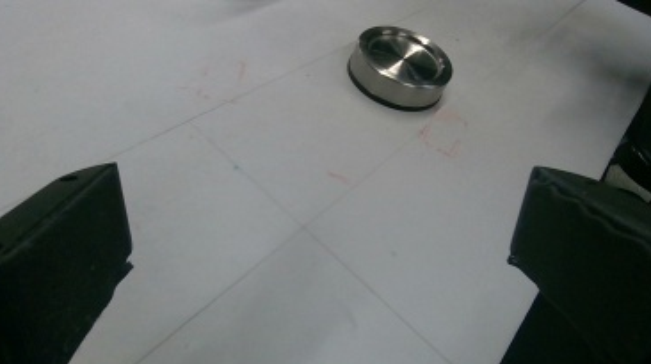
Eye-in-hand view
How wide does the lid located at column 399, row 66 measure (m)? 0.068 m wide.
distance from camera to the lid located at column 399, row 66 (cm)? I'd estimate 26.4 cm.
